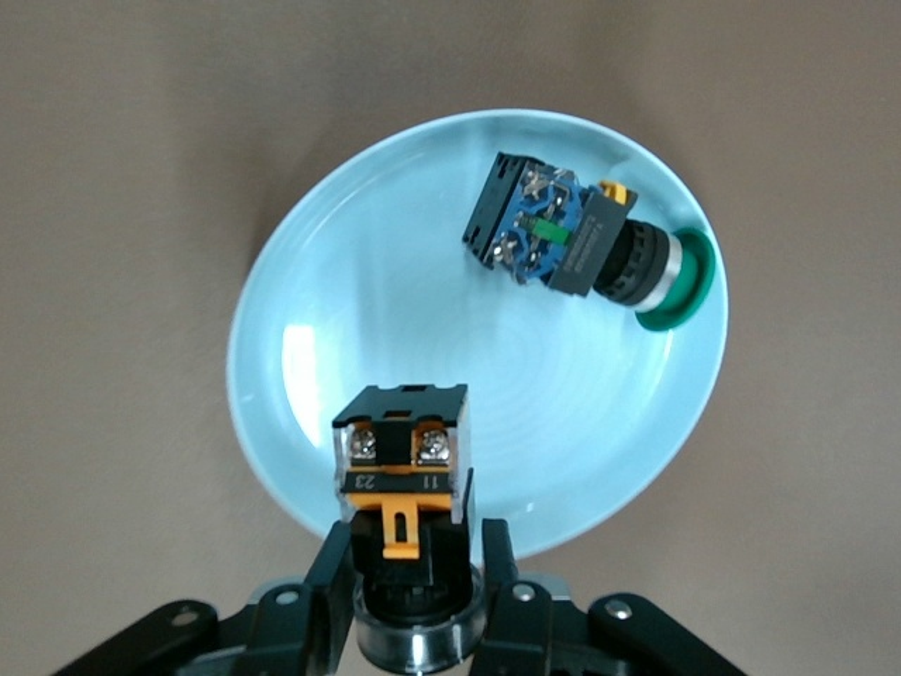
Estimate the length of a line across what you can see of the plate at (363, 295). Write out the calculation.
Real size ≈ 17.8 cm
Opposite edges: (238, 304), (723, 352)
Size in the image = √((723 - 238)² + (352 - 304)²) = 487 px
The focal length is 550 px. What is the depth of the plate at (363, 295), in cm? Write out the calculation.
Distance = focal length × real size / size in the image = 550 × 17.8 / 487 = 20.1 cm
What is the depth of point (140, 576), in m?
0.231
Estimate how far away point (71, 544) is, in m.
0.217
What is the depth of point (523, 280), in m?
0.170
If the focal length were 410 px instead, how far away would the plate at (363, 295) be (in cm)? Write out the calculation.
Distance = focal length × real size / size in the image = 410 × 17.8 / 487 = 15.0 cm
